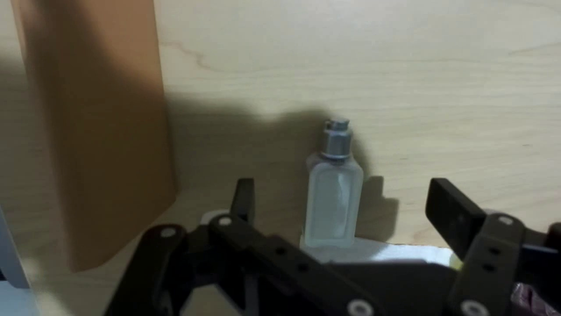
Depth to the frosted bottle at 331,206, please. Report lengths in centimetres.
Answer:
18.5
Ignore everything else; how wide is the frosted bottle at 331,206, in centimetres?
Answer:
3.1
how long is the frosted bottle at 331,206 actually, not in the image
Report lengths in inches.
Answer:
3.0
